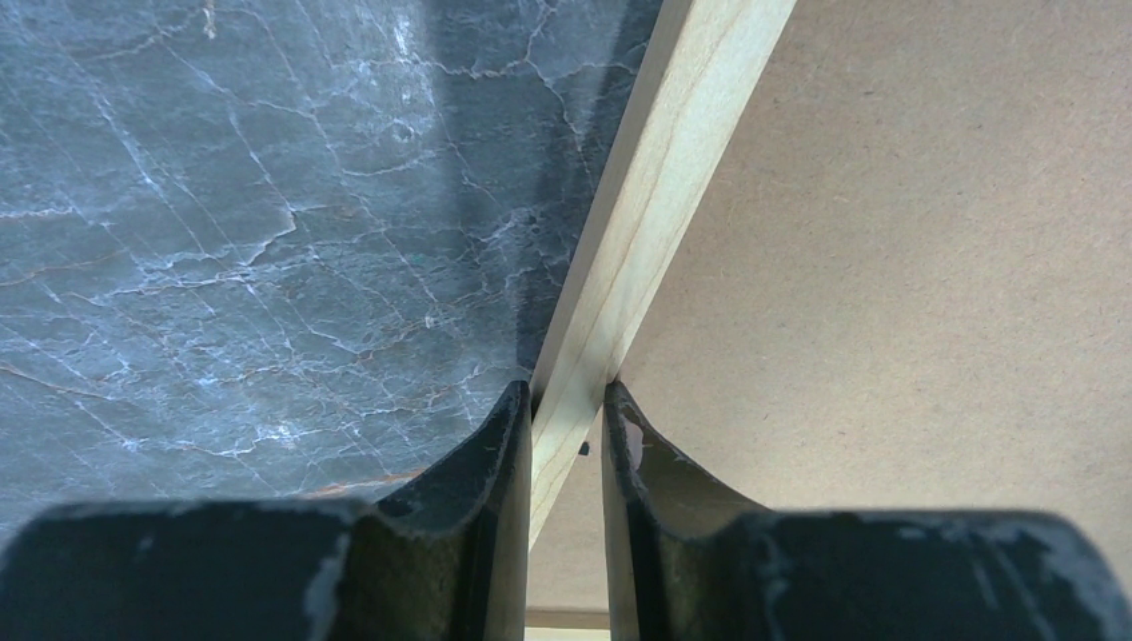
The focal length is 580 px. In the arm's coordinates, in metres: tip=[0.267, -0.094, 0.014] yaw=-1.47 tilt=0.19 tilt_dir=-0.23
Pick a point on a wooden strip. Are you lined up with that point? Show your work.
Wooden strip: pixel (713, 34)
Where the gripper would land: (566, 379)
Error right in the image ≈ 0.024 m
Error up in the image ≈ 0.087 m
Image right, in the arm's axes = (cos(yaw), sin(yaw)) = (cos(-1.47), sin(-1.47)) = (0.101, -0.995)
Image up, in the arm's axes = (-sin(yaw), cos(yaw)) = (0.995, 0.101)
Move = error right * image right + error up * image up = 0.024 * (0.101, -0.995) + 0.087 * (0.995, 0.101) = (0.089, -0.015) m
New position = tip + move = (0.267, -0.094) + (0.089, -0.015) = (0.356, -0.109) m
Length of the move = sqrt(0.089^2 + (-0.015)^2) = 0.090 m
Lined up (within 0.02 m)? 0.090 >= 0.02, so no
